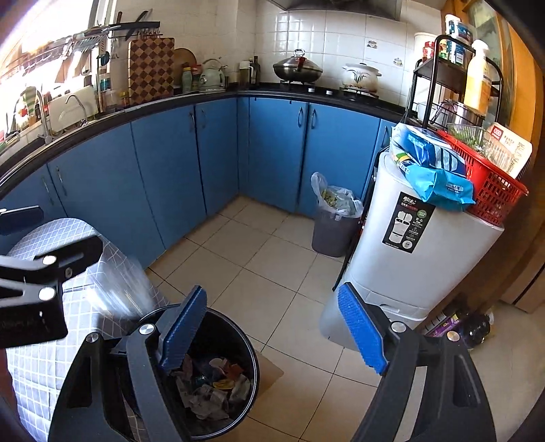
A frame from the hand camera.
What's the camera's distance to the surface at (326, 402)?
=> 21.9in.
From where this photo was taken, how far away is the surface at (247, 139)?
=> 48.4in.
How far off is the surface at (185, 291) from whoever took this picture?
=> 35.7in.
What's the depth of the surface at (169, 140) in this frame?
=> 31.8in.
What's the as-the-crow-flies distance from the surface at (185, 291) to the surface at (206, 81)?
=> 52.1in.
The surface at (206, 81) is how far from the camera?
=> 43.5in.
